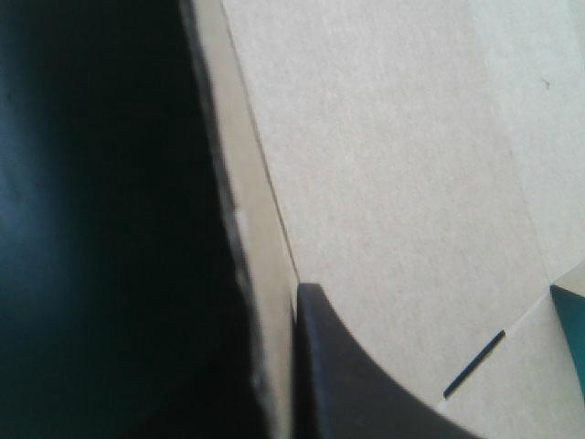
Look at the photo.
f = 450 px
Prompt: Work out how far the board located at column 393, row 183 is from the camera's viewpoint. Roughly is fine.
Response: approx. 209 mm

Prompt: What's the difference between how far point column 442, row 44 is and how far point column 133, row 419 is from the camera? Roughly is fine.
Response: approx. 107 mm

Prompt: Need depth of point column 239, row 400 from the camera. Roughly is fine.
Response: approx. 68 mm

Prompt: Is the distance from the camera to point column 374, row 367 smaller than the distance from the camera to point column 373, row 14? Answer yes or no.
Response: yes

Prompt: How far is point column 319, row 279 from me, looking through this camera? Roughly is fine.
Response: approx. 181 mm

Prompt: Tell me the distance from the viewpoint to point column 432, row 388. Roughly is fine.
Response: approx. 204 mm

